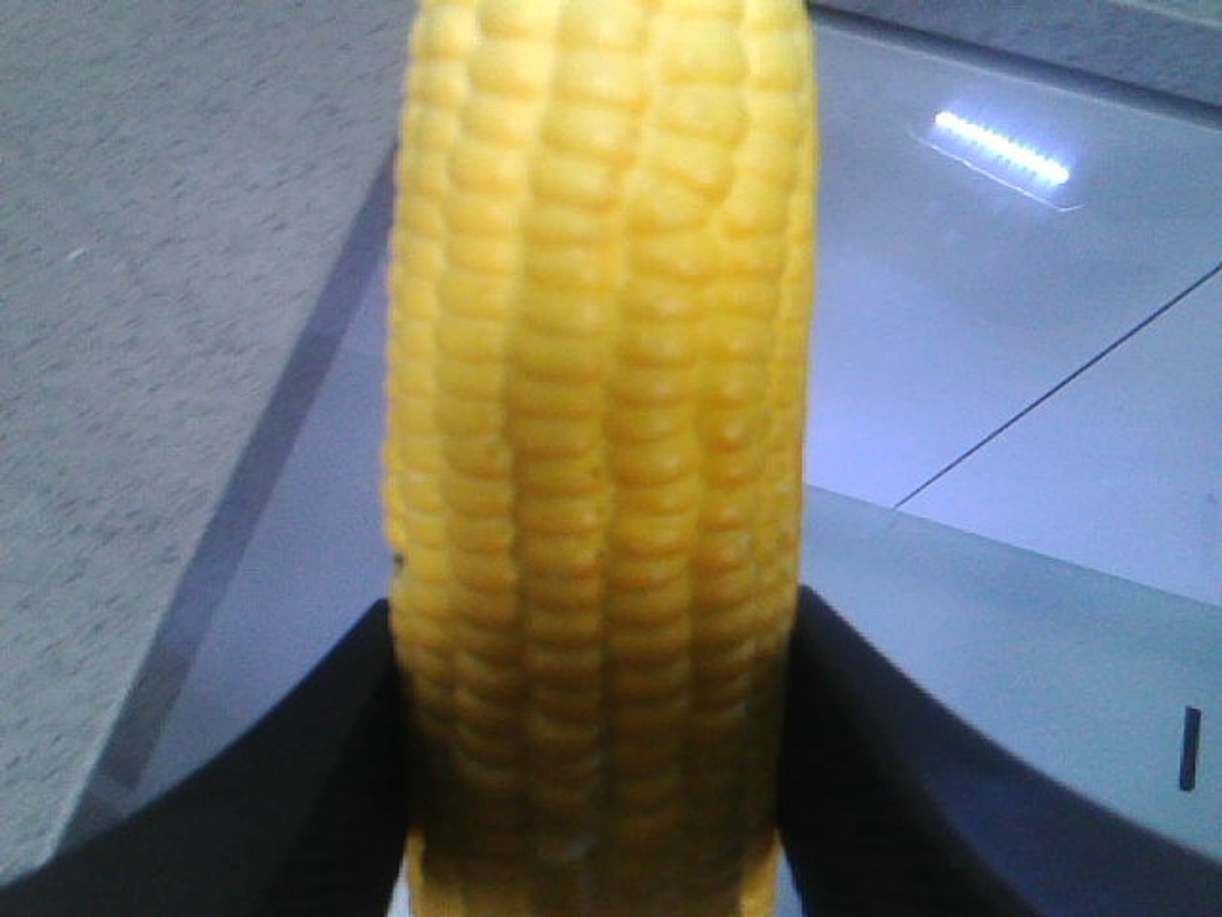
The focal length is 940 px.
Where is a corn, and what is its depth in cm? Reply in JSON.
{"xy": [604, 249], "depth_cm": 8.3}
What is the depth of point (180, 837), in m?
0.068
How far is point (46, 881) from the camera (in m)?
0.063
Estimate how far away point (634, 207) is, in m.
0.084
